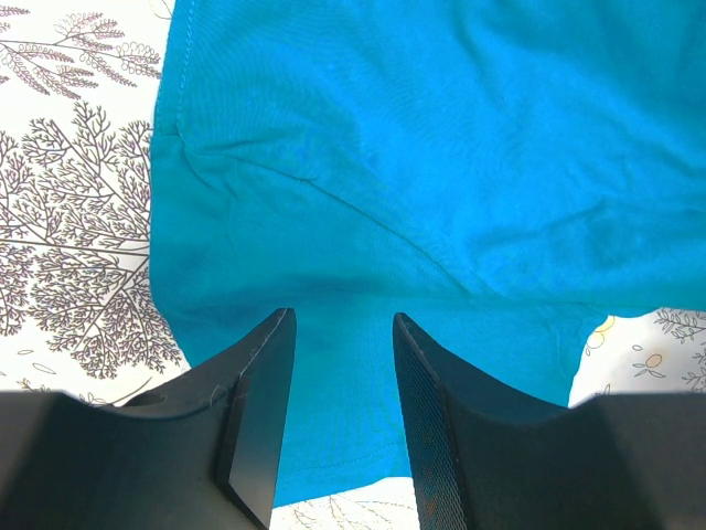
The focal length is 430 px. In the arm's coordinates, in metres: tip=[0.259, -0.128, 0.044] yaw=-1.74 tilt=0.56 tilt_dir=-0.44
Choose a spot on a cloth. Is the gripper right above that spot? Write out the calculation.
Cloth: pixel (481, 168)
Where the gripper would land: (331, 294)
Gap right in the picture ≈ 0.059 m
Gap up in the picture ≈ 0.049 m
Picture right, in the arm's axes = (cos(yaw), sin(yaw)) = (cos(-1.74), sin(-1.74)) = (-0.168, -0.986)
Picture up, in the arm's axes = (-sin(yaw), cos(yaw)) = (0.986, -0.168)
Move = gap right × picture right + gap up × picture up = 0.059 × (-0.168, -0.986) + 0.049 × (0.986, -0.168) = (0.038, -0.066) m
New position = tip + move = (0.259, -0.128) + (0.038, -0.066) = (0.297, -0.194) m
Length of the move = √(0.038² + (-0.066)²) = 0.076 m
Lined up (within 0.02 m)? 0.076 ≥ 0.02, so no
